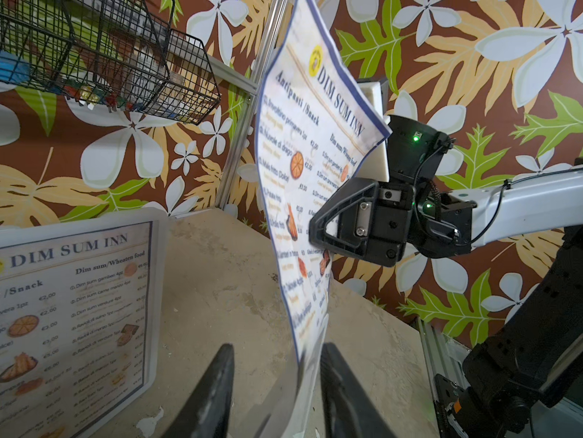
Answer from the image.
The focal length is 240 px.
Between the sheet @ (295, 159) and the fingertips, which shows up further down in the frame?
The fingertips
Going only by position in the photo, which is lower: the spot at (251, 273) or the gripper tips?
The gripper tips
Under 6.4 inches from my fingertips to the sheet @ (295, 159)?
Yep
